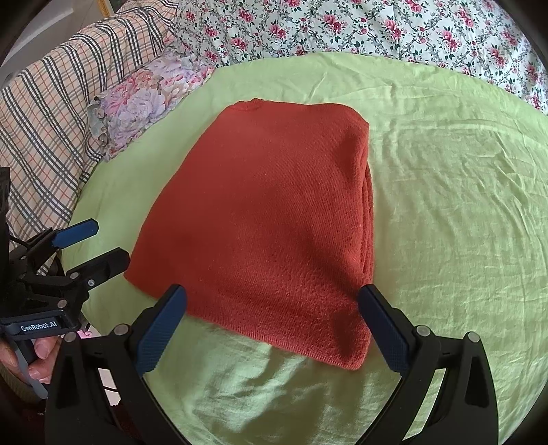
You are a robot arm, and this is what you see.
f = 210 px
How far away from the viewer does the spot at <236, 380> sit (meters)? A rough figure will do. 0.12m
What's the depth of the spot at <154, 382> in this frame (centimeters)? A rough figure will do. 13cm
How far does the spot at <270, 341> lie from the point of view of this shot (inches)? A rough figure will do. 5in
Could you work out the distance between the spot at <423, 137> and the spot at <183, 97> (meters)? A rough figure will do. 0.62m
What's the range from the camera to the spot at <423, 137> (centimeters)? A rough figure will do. 21cm
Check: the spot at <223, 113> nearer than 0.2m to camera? no
